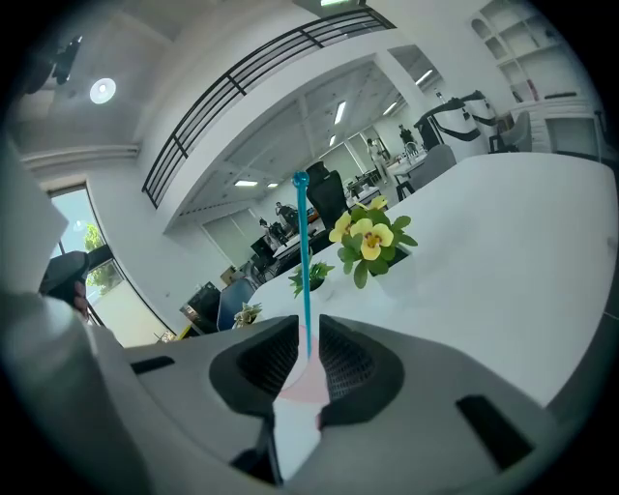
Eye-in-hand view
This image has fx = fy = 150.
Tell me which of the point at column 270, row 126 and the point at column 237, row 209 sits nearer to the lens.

the point at column 270, row 126

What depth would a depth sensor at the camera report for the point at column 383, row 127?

about 3.88m

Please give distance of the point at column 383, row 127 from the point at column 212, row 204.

about 6.08m

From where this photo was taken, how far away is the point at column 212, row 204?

about 3.71m

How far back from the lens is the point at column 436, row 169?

about 0.71m

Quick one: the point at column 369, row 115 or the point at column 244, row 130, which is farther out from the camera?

the point at column 369, row 115

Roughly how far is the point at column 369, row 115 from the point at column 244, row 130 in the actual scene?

about 4.38m

